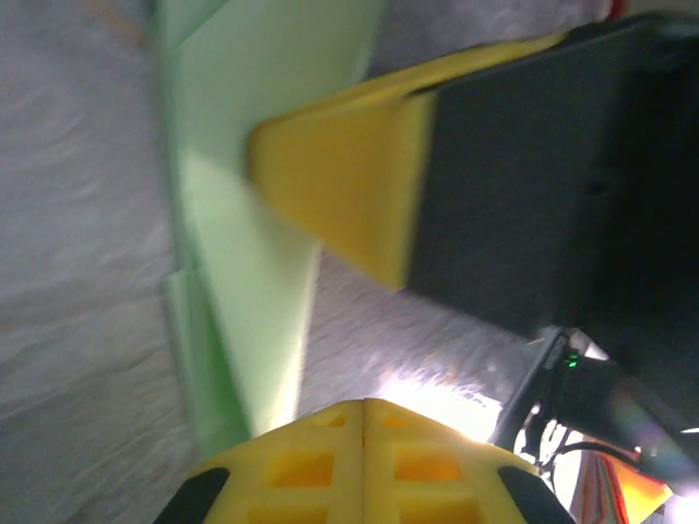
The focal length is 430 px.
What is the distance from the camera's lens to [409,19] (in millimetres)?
133

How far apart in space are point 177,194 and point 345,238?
0.114 ft

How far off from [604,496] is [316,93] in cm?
74.2

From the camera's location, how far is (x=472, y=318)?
84mm

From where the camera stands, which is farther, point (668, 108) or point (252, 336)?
point (252, 336)

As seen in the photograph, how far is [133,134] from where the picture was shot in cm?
7.7

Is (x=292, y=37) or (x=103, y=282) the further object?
(x=292, y=37)

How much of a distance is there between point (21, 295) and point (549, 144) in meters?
0.09

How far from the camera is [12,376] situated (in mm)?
69

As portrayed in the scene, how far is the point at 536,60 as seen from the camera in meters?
0.07

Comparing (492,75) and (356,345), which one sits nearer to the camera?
(492,75)

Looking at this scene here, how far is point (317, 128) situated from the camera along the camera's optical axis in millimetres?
78

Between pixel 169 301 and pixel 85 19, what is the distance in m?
0.05

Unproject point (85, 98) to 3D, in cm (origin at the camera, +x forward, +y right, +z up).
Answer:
(7.0, -4.4, 2.7)

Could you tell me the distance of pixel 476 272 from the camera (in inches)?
3.14

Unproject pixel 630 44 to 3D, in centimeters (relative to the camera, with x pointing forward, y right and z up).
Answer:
(6.8, 4.4, 3.5)

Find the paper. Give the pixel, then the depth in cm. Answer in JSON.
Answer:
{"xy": [251, 273], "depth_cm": 10.3}

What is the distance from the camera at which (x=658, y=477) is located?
0.29 meters
